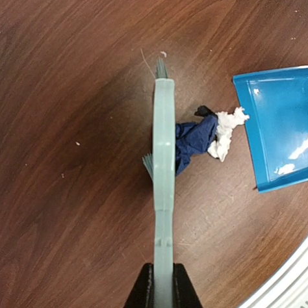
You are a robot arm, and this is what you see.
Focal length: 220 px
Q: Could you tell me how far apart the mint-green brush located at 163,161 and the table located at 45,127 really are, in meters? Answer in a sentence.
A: The actual distance between the mint-green brush located at 163,161 and the table located at 45,127 is close to 0.179 m.
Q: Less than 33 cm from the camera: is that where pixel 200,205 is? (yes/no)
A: Yes.
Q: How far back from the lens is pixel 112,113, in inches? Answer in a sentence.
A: The estimated depth of pixel 112,113 from the camera is 8.6 in.
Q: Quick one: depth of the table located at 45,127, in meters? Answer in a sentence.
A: Along the camera's viewing axis, the table located at 45,127 is 0.221 m out.
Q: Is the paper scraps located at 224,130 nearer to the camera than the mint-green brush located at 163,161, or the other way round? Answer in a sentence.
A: For the mint-green brush located at 163,161 versus the paper scraps located at 224,130, closer to the camera is the mint-green brush.
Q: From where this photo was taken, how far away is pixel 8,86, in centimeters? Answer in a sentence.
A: The estimated depth of pixel 8,86 from the camera is 21.9 cm.
